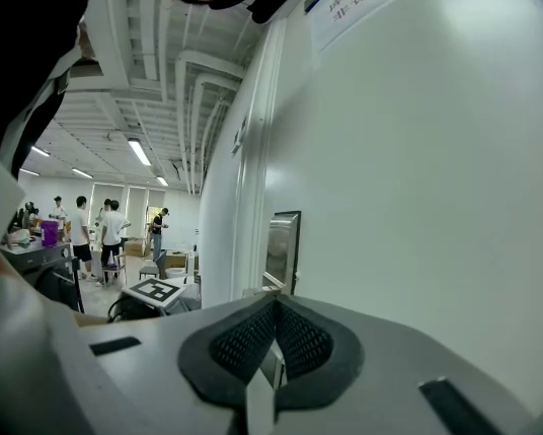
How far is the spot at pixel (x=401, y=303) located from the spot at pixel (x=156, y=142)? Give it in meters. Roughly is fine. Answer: 3.44 meters
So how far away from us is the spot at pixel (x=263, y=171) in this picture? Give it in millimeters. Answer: 324 millimeters
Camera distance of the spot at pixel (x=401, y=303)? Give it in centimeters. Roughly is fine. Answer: 8 centimeters
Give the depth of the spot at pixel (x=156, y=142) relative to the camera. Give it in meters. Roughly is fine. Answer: 2.29 meters
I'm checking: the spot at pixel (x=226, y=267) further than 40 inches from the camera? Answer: no
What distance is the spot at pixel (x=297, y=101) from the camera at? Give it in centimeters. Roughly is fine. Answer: 24 centimeters
